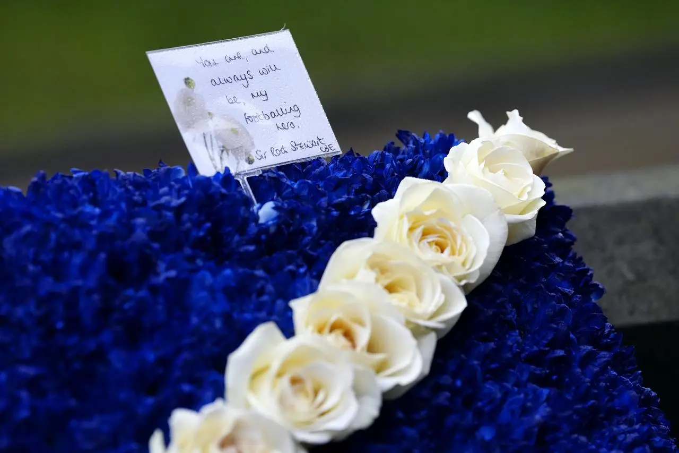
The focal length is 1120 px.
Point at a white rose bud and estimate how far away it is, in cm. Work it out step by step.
Location: (302, 385)
Edge pixels: (229, 356), (378, 413)
Apparent size = √((378 − 229)² + (413 − 356)²) = 160 px
True size ≈ 7.8 cm
Distance = focal length × true size / apparent size = 1120 × 7.8 / 160 = 54.6 cm
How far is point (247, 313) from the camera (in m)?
0.585
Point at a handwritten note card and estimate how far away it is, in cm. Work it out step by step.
Location: (244, 103)
Edge pixels: (151, 65), (339, 147)
Apparent size = √((339 − 151)² + (147 − 65)²) = 205 px
True size ≈ 12.3 cm
Distance = focal length × true size / apparent size = 1120 × 12.3 / 205 = 67.2 cm
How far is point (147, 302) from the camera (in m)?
0.575
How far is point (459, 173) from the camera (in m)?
0.692
